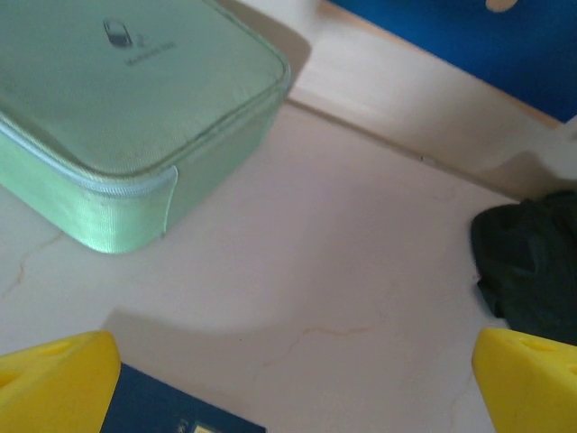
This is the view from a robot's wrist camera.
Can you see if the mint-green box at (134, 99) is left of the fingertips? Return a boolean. True
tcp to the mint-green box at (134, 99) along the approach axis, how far 19.1 cm
